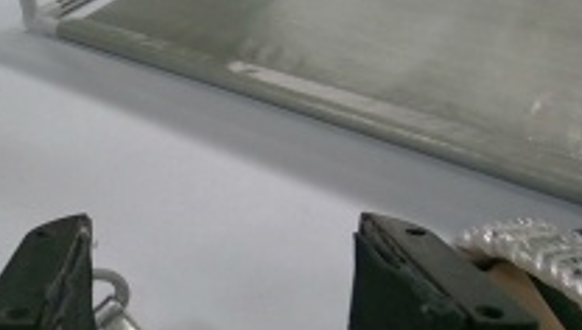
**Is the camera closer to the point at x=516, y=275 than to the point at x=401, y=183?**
Yes.

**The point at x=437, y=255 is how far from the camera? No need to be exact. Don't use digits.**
Nine centimetres.

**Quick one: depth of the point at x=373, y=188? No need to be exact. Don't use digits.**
Twenty-eight centimetres.

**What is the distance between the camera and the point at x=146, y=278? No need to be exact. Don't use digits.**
Twenty-three centimetres.

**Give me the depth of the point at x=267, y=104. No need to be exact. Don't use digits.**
Thirty-three centimetres.

